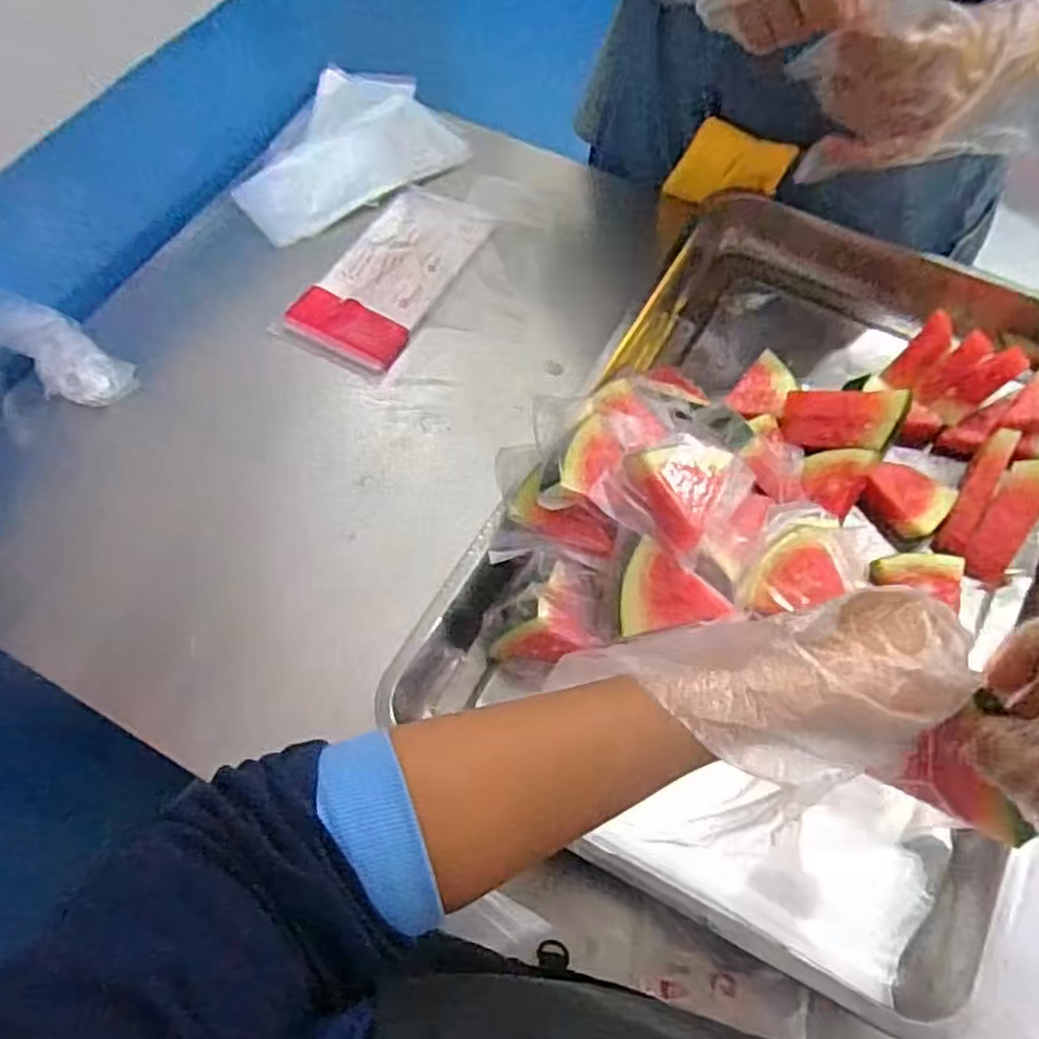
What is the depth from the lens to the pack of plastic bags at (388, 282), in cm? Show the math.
Edges: (447, 196), (328, 353)
Physical span parallel to the image plane ≈ 18.1 cm
Apparent span = √((447 − 328)² + (353 − 196)²) = 197 px
Focal length ≈ 780 px
Depth = focal length × physical span ÷ apparent span = 780 × 18.1 ÷ 197 = 71.7 cm
